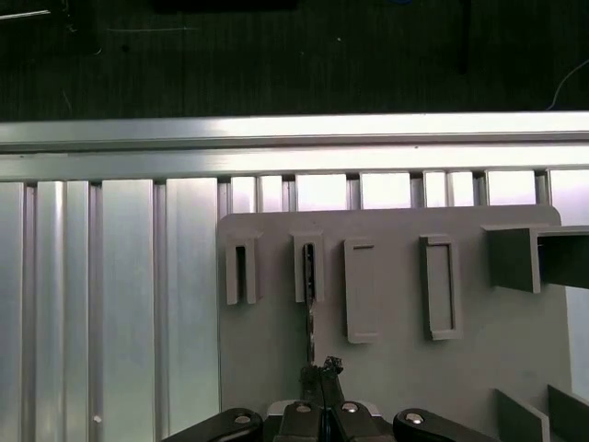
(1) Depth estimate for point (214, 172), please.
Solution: 223 mm.
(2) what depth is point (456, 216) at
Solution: 218 mm.
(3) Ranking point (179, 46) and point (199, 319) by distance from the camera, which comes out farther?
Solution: Point (179, 46).
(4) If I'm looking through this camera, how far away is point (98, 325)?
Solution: 218 mm.
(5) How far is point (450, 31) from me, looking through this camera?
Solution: 1078 mm.
